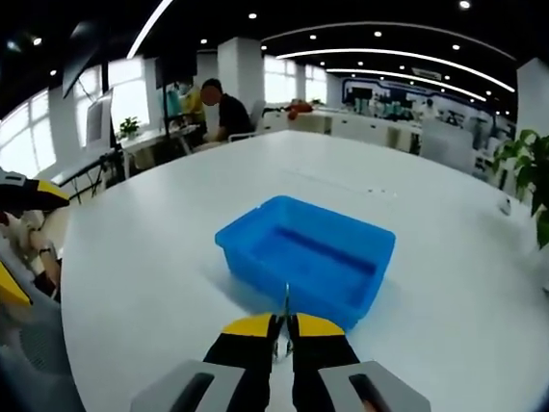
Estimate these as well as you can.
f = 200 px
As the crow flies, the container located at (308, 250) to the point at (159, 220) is 27.5cm.
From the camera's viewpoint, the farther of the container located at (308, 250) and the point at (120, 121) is the point at (120, 121).
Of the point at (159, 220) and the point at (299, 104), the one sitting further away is the point at (299, 104).
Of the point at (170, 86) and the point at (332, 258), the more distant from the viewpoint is the point at (170, 86).
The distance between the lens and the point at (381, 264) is 16.6cm.
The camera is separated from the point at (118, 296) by 18.5cm.
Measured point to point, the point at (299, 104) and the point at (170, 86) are 207.2cm apart.
